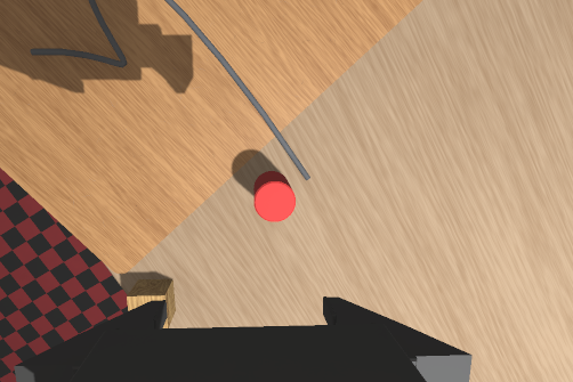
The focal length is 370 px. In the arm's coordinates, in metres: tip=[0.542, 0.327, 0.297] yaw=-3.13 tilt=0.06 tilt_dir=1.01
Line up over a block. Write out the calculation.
Block: pixel (153, 292)
Where the gripper would land: (250, 191)
Error right in the picture ~ -0.096 m
Error up in the picture ~ -0.094 m
Picture right, in the arm's axes = (cos(yaw), sin(yaw)) = (cos(-3.13), sin(-3.13)) = (-1.000, -0.012)
Picture up, in the arm's axes = (-sin(yaw), cos(yaw)) = (0.012, -1.000)
Move = error right * picture right + error up * picture up = -0.096 * (-1.000, -0.012) + (-0.094) * (0.012, -1.000) = (0.095, 0.095) m
New position = tip + move = (0.542, 0.327) + (0.095, 0.095) = (0.637, 0.422) m
Distance to move = sqrt(0.095**2 + 0.095**2) = 0.134 m
Already lined up (within 0.02 m)? 0.134 >= 0.02, so no
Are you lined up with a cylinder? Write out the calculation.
Cylinder: pixel (273, 196)
Where the gripper would land: (250, 191)
Error right in the picture ~ 0.020 m
Error up in the picture ~ 0.008 m
Picture right, in the arm's axes = (cos(yaw), sin(yaw)) = (cos(-3.13), sin(-3.13)) = (-1.000, -0.012)
Picture up, in the arm's axes = (-sin(yaw), cos(yaw)) = (0.012, -1.000)
Move = error right * picture right + error up * picture up = 0.020 * (-1.000, -0.012) + 0.008 * (0.012, -1.000) = (-0.020, -0.008) m
New position = tip + move = (0.542, 0.327) + (-0.020, -0.008) = (0.522, 0.319) m
Distance to move = sqrt((-0.020)**2 + (-0.008)**2) = 0.022 m
Lined up (within 0.02 m)? 0.022 >= 0.02, so no
